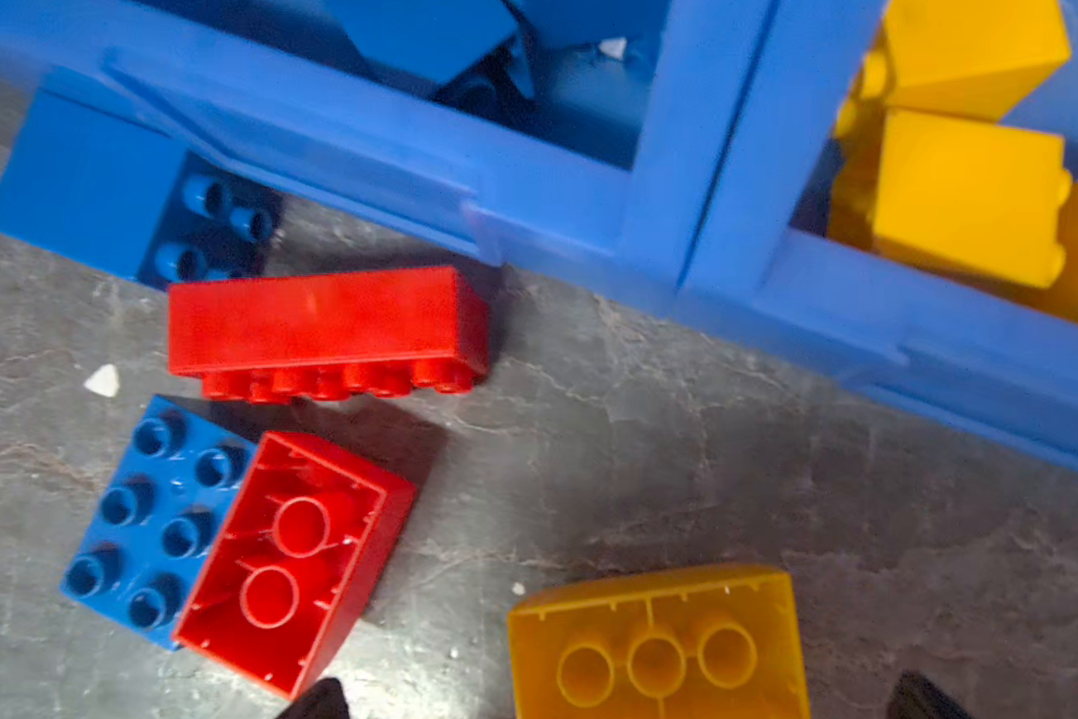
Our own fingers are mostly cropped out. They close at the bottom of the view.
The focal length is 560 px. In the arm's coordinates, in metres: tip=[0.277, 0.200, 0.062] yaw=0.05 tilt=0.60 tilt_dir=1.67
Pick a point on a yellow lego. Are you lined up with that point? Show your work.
Yellow lego: at (660, 660)
Going straight down, the gripper lands at: (618, 661)
Error right in the picture ≈ 0.010 m
Error up in the picture ≈ 0.000 m
Picture right, in the arm's axes = (cos(yaw), sin(yaw)) = (cos(0.05), sin(0.05)) = (0.999, 0.050)
Picture up, in the arm's axes = (-sin(yaw), cos(yaw)) = (-0.050, 0.999)
Move = error right * picture right + error up * picture up = 0.010 * (0.999, 0.050) + 0.000 * (-0.050, 0.999) = (0.010, 0.001) m
Goal = tip + move = (0.277, 0.200) + (0.010, 0.001) = (0.287, 0.201) m
Distance to move = sqrt(0.010^2 + 0.001^2) = 0.010 m
Lined up (within 0.02 m)? 0.010 < 0.02, so yes
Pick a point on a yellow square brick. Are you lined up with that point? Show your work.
Yellow square brick: at (959, 205)
Going straight down, the gripper lands at: (618, 661)
Error right in the picture ≈ 0.072 m
Error up in the picture ≈ 0.092 m
Picture right, in the arm's axes = (cos(yaw), sin(yaw)) = (cos(0.05), sin(0.05)) = (0.999, 0.050)
Picture up, in the arm's axes = (-sin(yaw), cos(yaw)) = (-0.050, 0.999)
Move = error right * picture right + error up * picture up = 0.072 * (0.999, 0.050) + 0.092 * (-0.050, 0.999) = (0.067, 0.096) m
Goal = tip + move = (0.277, 0.200) + (0.067, 0.096) = (0.344, 0.296) m
Distance to move = sqrt(0.067^2 + 0.096^2) = 0.117 m
Lined up (within 0.02 m)? 0.117 >= 0.02, so no
